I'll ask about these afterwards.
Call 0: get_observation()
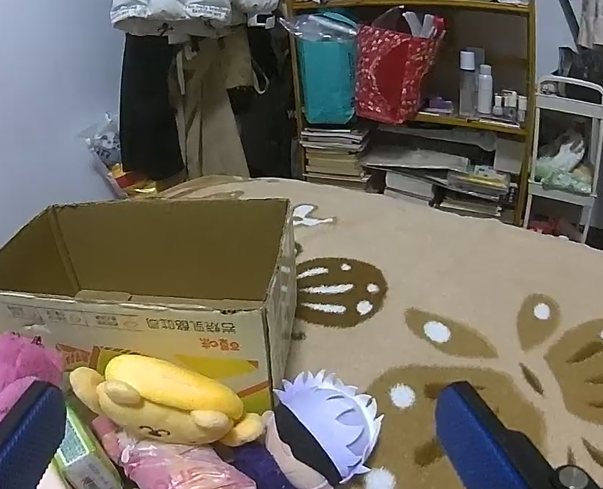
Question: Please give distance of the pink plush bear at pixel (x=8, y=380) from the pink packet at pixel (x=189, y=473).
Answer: 13 centimeters.

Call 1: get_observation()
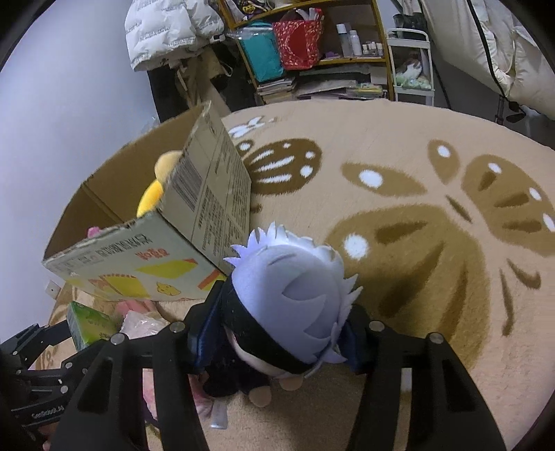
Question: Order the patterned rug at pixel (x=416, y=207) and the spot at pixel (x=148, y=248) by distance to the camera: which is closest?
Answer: The spot at pixel (x=148, y=248).

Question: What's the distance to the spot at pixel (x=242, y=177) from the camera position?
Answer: 22 centimeters.

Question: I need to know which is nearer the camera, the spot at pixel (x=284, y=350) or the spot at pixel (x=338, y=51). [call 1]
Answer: The spot at pixel (x=284, y=350).

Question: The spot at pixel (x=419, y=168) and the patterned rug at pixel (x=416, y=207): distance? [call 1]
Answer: 6 centimeters.

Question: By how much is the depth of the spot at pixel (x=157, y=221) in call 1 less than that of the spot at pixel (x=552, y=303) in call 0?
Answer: 31 centimeters.

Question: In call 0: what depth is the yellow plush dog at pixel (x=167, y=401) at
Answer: 22 centimeters.

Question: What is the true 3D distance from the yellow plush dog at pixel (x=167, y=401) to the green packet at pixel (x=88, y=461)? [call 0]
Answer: 7 centimeters.

